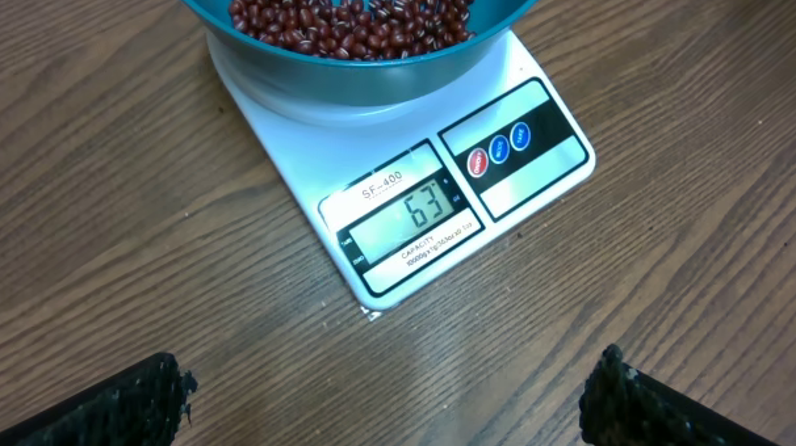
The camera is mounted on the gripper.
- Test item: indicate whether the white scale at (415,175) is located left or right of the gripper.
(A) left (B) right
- (B) right
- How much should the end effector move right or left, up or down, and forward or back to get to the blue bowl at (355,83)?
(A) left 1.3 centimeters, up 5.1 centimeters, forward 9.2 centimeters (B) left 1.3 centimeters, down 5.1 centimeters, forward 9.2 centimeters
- (A) left 1.3 centimeters, up 5.1 centimeters, forward 9.2 centimeters
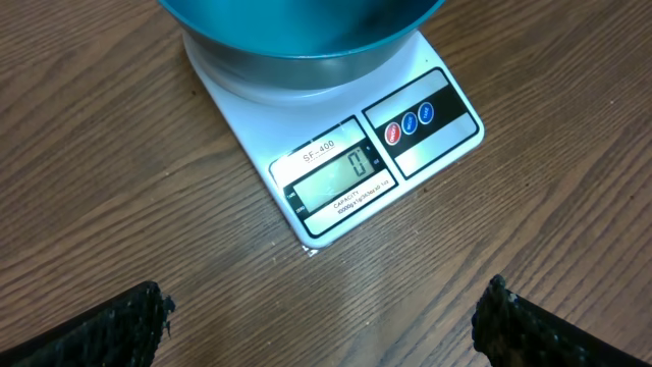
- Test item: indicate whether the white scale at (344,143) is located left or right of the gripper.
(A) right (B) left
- (A) right
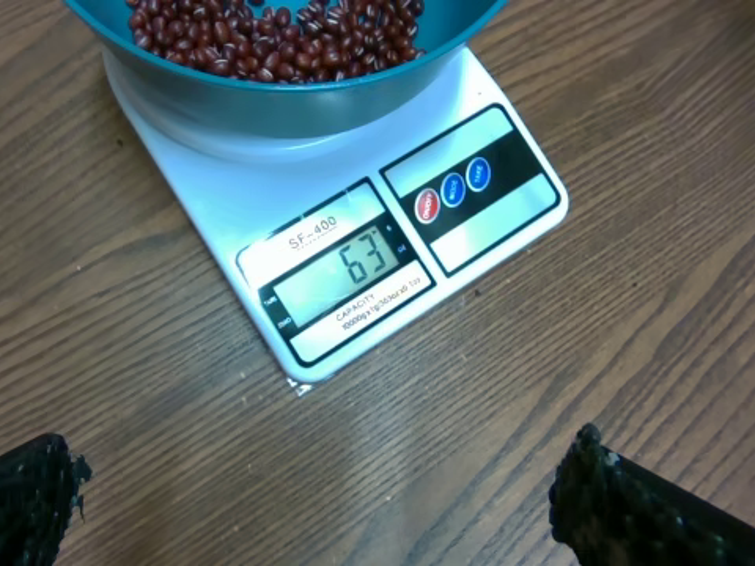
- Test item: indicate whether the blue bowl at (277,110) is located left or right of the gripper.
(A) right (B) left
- (B) left
